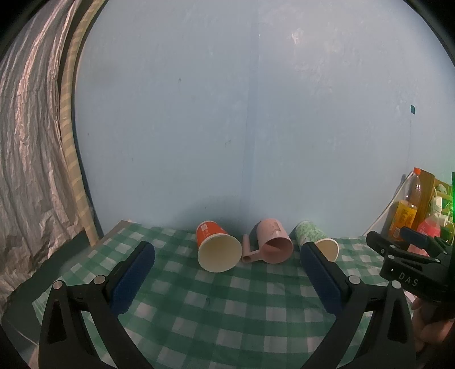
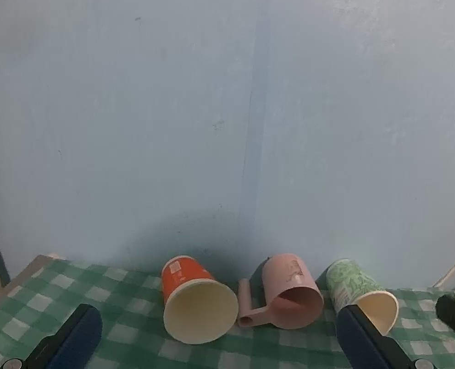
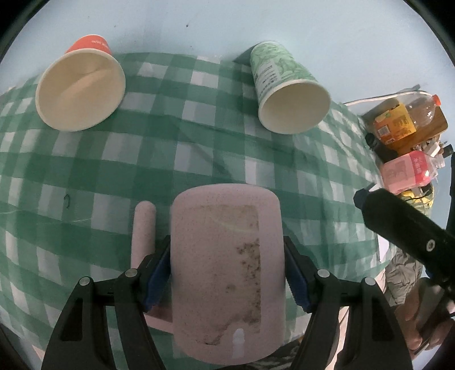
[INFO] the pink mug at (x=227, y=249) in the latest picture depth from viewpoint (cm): 7.7
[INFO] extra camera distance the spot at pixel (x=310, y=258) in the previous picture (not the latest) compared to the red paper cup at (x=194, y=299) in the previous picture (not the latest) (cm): 13.1
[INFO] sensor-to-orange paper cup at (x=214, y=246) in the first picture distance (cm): 32.3
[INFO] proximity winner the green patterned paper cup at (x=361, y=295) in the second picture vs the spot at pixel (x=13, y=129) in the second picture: green patterned paper cup at (x=361, y=295) in the second picture
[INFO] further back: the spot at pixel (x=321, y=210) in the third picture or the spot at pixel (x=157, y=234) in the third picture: spot at pixel (x=321, y=210) in the third picture
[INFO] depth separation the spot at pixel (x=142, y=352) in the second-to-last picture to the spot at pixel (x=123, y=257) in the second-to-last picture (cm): 16.0
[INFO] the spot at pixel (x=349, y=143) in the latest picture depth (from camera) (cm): 27.4
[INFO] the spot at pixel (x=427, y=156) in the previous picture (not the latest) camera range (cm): 37.4
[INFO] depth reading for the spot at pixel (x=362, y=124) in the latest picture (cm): 32.8
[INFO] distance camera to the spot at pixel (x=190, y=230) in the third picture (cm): 8.5
